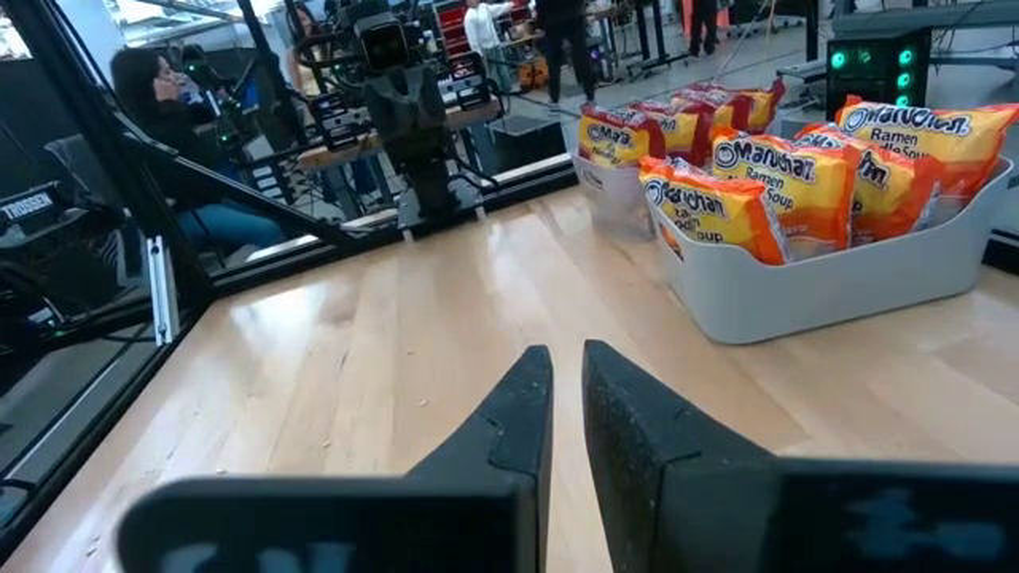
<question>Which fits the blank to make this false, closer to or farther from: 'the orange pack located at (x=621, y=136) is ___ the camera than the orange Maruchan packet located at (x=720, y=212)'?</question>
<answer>closer to</answer>
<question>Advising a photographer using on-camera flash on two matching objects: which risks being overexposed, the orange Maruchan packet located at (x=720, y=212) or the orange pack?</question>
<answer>the orange Maruchan packet</answer>
